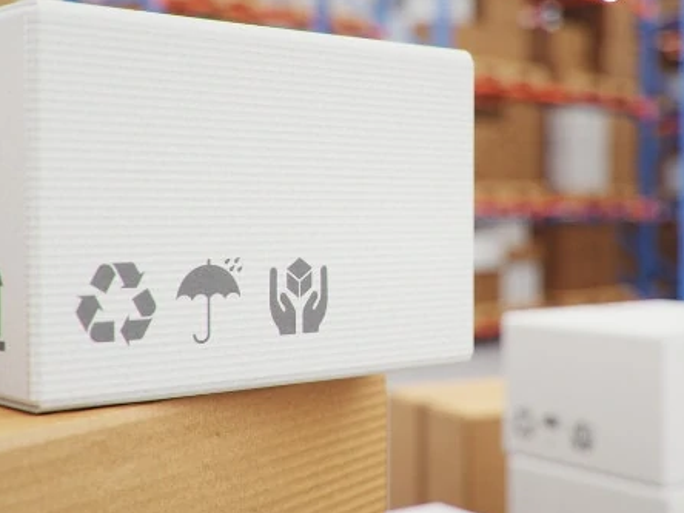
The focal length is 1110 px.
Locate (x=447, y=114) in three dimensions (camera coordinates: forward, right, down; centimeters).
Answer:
(128, 12, -17)

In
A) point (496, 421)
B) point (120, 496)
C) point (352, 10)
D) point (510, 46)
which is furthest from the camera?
point (352, 10)

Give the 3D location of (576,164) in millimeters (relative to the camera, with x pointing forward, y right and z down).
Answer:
(7509, 1612, -635)

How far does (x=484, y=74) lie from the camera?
6769mm

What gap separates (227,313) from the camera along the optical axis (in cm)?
111

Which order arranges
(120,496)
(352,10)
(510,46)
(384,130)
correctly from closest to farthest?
1. (120,496)
2. (384,130)
3. (510,46)
4. (352,10)

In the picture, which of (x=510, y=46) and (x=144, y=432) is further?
(x=510, y=46)

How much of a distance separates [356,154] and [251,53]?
167 millimetres

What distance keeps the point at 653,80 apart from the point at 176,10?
156 inches

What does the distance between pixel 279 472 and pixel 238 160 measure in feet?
1.09

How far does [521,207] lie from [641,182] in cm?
221

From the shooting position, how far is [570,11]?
8.33 meters

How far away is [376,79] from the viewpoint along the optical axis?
3.98 ft

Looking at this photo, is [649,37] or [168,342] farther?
[649,37]

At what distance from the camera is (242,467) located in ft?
3.75

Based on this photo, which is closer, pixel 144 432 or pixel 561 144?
pixel 144 432

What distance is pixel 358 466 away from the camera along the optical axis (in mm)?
1285

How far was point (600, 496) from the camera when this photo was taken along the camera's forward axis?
2.00 metres

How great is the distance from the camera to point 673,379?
1897 millimetres

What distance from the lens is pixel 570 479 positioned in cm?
207

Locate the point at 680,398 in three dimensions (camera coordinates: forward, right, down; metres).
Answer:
(1.91, 0.59, 0.25)

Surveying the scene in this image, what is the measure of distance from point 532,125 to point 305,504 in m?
6.23

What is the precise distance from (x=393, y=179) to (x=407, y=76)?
12 cm
